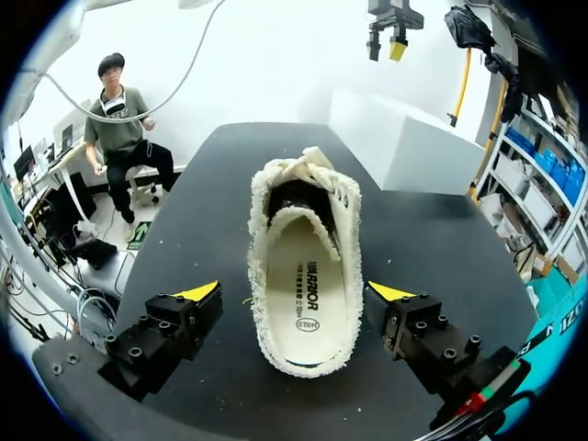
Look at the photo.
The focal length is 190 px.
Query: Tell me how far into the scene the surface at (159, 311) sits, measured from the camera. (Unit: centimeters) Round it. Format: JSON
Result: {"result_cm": 6}
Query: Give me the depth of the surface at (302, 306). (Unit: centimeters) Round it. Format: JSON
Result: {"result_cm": 14}
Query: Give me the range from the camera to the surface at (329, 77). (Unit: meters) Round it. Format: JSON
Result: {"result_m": 1.11}
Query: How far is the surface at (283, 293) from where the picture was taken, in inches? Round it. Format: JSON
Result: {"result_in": 6}
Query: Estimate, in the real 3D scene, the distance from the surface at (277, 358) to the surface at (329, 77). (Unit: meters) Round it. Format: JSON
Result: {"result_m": 1.51}
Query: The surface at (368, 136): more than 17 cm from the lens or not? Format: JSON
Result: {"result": true}
